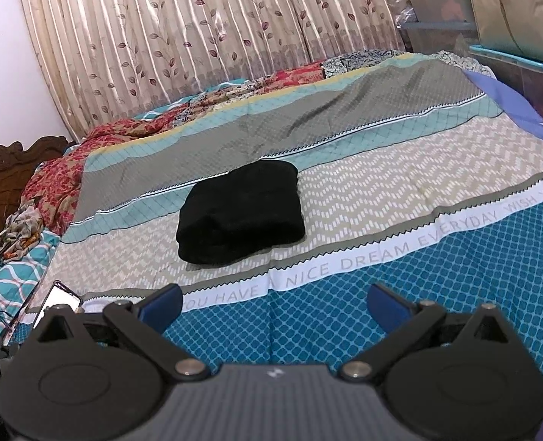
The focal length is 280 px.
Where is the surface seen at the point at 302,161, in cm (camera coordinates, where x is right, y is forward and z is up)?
(6.9, 62.7, 13.2)

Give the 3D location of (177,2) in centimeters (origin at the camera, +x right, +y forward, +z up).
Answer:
(-46.0, 101.7, 105.6)

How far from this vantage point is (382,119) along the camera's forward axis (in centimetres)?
60.7

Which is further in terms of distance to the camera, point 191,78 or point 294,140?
point 191,78

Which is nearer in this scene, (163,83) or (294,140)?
(294,140)

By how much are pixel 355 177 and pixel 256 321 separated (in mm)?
323

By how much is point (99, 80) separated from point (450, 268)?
5.637 feet

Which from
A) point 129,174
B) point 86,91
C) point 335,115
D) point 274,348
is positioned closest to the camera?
point 274,348

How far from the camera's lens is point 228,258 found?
1.430 ft

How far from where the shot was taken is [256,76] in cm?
130.4

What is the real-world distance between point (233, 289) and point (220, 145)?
0.48m

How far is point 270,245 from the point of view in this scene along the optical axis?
0.43 meters

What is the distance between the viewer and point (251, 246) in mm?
428

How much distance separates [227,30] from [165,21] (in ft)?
1.06

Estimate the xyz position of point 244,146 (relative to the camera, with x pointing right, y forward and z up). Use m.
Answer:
(-0.071, 0.727, 0.196)

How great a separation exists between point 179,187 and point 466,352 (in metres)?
0.72

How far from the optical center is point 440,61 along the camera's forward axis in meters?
0.62

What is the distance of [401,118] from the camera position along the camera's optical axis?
0.59 m

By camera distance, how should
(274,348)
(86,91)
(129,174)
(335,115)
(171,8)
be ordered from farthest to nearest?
(86,91), (171,8), (129,174), (335,115), (274,348)

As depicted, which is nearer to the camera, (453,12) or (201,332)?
(201,332)

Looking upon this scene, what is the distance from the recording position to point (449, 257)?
27.9cm

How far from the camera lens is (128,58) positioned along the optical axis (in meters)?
1.17

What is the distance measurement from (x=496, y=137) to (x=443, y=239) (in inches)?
13.64
